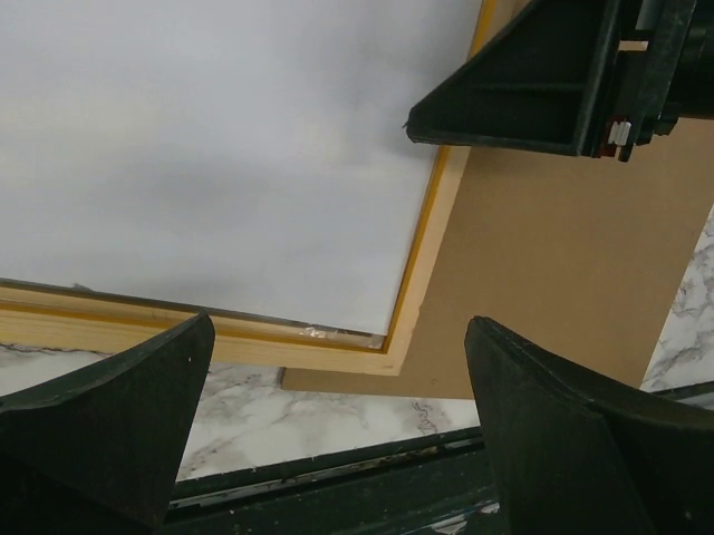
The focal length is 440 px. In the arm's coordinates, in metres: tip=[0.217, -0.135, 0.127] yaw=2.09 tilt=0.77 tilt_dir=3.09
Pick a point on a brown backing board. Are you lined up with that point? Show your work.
Brown backing board: at (569, 250)
Going straight down, the gripper lands at: (255, 262)
Error right in the picture ≈ 0.259 m
Error up in the picture ≈ -0.017 m (measured in the arm's xy plane; from this camera angle, the point appears above the landing spot)
Picture right, in the arm's axes = (cos(yaw), sin(yaw)) = (cos(2.09), sin(2.09)) = (-0.496, 0.868)
Picture up, in the arm's axes = (-sin(yaw), cos(yaw)) = (-0.868, -0.496)
Move = error right × picture right + error up × picture up = 0.259 × (-0.496, 0.868) + (-0.017) × (-0.868, -0.496) = (-0.114, 0.233) m
New position = tip + move = (0.217, -0.135) + (-0.114, 0.233) = (0.103, 0.098) m
Distance to move = √((-0.114)² + 0.233²) = 0.259 m
Lined up (within 0.02 m)? 0.259 ≥ 0.02, so no
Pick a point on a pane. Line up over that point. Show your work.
Pane: at (209, 153)
Going straight down, the gripper lands at: (255, 262)
Error right in the picture ≈ -0.020 m
Error up in the picture ≈ 0.060 m
Picture right, in the arm's axes = (cos(yaw), sin(yaw)) = (cos(2.09), sin(2.09)) = (-0.496, 0.868)
Picture up, in the arm's axes = (-sin(yaw), cos(yaw)) = (-0.868, -0.496)
Move = error right × picture right + error up × picture up = -0.020 × (-0.496, 0.868) + 0.060 × (-0.868, -0.496) = (-0.042, -0.047) m
New position = tip + move = (0.217, -0.135) + (-0.042, -0.047) = (0.175, -0.182) m
Distance to move = √((-0.042)² + (-0.047)²) = 0.063 m
Lined up to begin with (within 0.02 m)? 0.063 ≥ 0.02, so no
